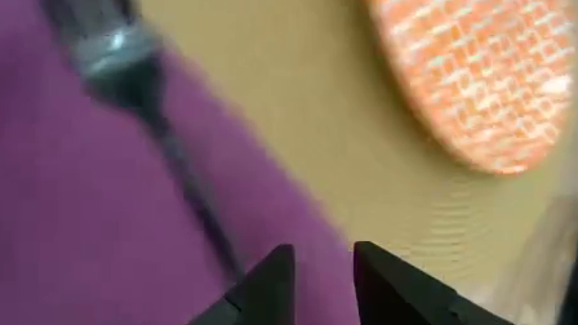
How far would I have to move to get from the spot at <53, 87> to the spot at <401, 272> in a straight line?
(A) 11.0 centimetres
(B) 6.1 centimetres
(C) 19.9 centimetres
(A)
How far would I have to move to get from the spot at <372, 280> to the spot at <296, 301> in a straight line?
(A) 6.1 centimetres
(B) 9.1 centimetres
(B)
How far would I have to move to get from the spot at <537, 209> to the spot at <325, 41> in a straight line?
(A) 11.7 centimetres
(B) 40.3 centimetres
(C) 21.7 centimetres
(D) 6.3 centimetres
(C)
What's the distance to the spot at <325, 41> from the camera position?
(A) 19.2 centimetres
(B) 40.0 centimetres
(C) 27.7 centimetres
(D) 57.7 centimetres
(A)
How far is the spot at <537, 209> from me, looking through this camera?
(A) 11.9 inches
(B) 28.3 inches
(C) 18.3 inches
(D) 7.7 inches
(A)
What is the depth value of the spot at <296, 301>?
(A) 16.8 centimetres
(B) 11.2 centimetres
(A)
